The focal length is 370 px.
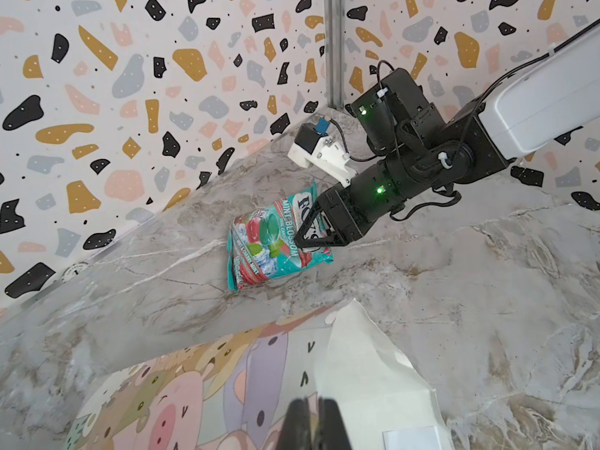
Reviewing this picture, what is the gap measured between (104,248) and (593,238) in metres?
0.74

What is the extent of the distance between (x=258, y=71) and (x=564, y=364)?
0.63 m

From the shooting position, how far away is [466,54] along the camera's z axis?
2.051ft

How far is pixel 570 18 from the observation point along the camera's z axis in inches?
19.87

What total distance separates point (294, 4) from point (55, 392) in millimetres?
668

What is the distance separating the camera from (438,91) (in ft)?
2.27

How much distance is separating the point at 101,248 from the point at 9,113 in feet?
0.73

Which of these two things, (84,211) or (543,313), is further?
(84,211)

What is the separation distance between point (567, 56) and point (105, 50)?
0.52 metres

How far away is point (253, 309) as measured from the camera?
48.0cm

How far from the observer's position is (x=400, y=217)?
1.861 ft

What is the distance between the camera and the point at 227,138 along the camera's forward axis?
2.280 feet

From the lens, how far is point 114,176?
0.57m

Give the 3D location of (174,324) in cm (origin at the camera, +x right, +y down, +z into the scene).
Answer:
(-15.8, 11.8, 47.4)

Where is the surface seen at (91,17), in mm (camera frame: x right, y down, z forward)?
(-257, -241, 460)

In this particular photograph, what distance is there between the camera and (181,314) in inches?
19.01

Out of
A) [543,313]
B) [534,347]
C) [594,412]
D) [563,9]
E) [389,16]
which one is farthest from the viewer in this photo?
[389,16]

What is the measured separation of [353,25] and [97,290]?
0.65 meters

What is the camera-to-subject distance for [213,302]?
49.3 cm

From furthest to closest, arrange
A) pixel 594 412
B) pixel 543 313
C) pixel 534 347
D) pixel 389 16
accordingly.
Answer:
pixel 389 16 > pixel 543 313 > pixel 534 347 > pixel 594 412

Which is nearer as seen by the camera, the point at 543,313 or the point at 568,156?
the point at 543,313

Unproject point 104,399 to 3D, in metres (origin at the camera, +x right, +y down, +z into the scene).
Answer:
(-0.156, 0.130, 0.303)

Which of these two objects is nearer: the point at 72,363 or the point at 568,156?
the point at 72,363
